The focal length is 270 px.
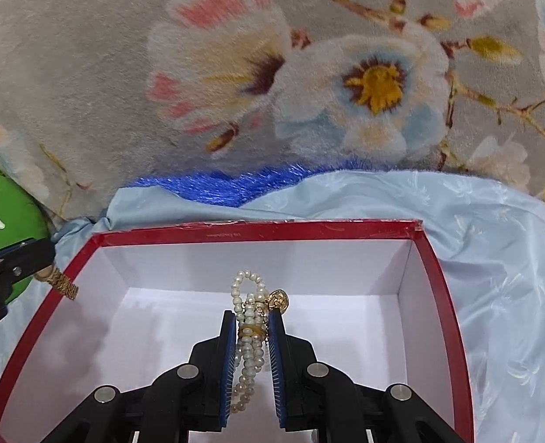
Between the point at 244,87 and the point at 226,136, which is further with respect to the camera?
the point at 226,136

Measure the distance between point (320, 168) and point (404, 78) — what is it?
16.2 cm

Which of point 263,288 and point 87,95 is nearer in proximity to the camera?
point 263,288

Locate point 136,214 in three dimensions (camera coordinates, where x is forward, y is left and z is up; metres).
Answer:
(0.330, 0.180, 0.012)

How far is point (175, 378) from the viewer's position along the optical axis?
6.7 cm

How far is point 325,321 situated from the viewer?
0.23 meters

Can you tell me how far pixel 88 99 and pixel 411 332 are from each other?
0.44 m

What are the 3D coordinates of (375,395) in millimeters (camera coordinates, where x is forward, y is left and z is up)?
(65, -32, -51)

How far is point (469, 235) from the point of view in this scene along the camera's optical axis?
0.23m

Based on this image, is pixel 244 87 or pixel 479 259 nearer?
pixel 479 259

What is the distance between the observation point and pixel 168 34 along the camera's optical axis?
0.22 meters

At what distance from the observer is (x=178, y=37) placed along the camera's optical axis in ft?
0.73

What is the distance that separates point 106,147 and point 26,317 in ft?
0.96

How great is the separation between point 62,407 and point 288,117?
1.328ft

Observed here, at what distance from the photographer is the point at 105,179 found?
37.1cm

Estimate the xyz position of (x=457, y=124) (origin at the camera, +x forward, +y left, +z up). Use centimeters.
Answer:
(26.9, -23.2, 12.8)

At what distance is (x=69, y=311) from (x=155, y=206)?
16.3 centimetres

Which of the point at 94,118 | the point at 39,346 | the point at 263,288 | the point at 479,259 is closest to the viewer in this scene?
the point at 263,288

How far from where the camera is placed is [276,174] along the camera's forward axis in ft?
1.16

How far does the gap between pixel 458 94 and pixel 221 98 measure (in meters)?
0.28

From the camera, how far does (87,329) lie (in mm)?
225

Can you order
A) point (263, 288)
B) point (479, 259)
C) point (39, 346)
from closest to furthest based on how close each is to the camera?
point (263, 288) < point (39, 346) < point (479, 259)

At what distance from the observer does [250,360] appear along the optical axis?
0.10 m
